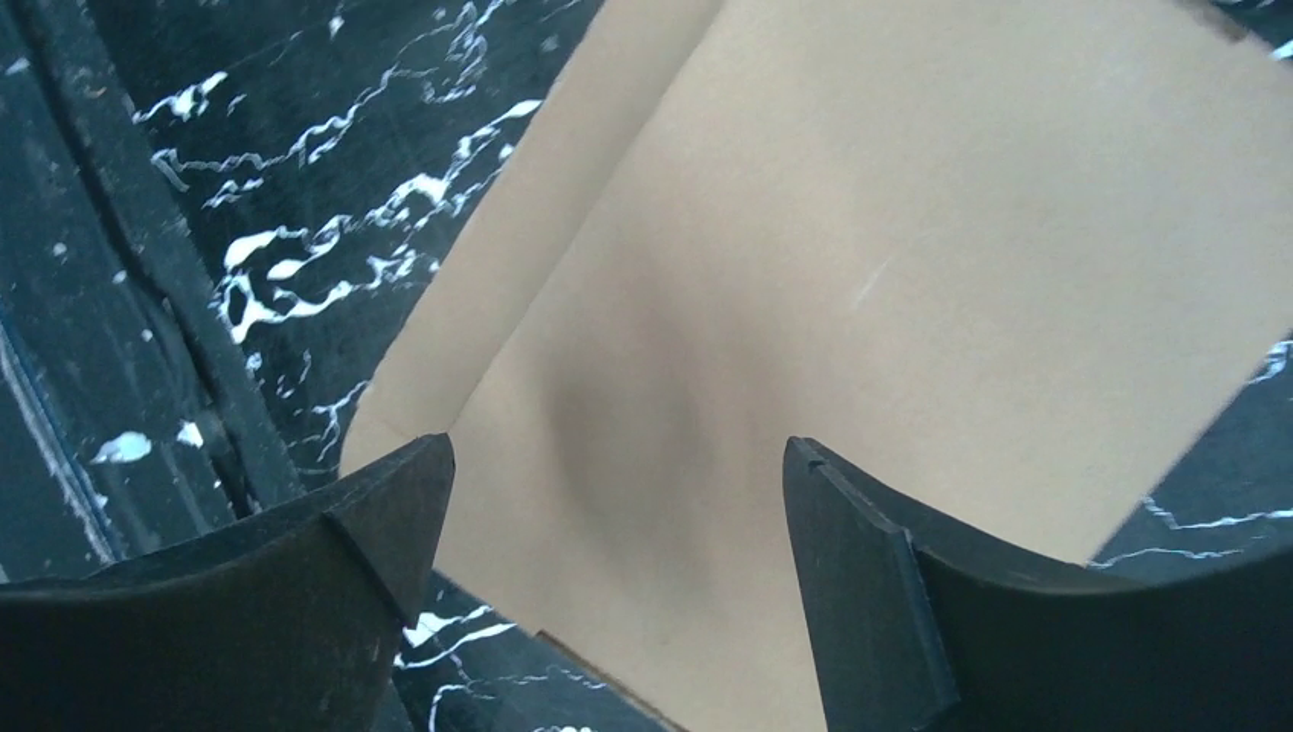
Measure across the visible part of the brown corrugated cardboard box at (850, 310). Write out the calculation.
Physical size ≈ 23.7 cm
Endpoints: (538, 116), (1143, 492)
Size in the image = sqrt((1143 - 538)^2 + (492 - 116)^2) = 712 px
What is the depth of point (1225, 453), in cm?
24.5
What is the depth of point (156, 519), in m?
0.298
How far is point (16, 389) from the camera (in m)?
0.292
